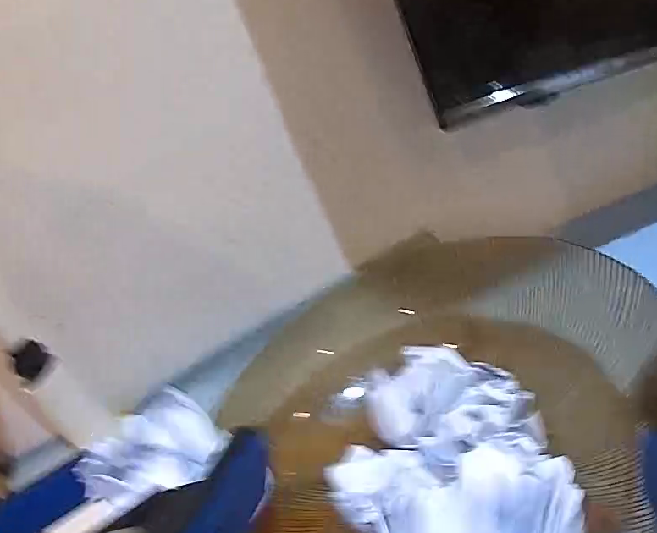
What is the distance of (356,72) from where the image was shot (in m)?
0.36

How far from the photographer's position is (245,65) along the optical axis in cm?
35.2

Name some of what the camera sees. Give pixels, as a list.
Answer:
- ribbed amber glass plate (624, 299)

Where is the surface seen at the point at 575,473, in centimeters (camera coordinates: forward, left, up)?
(23.6, -12.5, -11.0)

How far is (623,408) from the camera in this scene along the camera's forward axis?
0.819 feet

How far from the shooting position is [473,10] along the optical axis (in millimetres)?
246

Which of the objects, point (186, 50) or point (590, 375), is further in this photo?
point (186, 50)

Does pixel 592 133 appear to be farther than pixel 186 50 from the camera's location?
Yes

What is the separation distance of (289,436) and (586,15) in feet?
1.01

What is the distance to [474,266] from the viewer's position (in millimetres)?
321

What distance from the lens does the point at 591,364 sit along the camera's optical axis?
0.926 ft

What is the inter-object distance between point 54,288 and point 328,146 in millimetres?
268

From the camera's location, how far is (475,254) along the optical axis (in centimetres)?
32.2

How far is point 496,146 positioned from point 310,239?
0.17 meters

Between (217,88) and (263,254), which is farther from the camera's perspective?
(263,254)

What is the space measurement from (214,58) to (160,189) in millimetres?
107

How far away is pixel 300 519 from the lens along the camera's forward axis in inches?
10.70

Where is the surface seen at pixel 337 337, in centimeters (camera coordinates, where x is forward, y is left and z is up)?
(34.8, -0.5, -4.8)
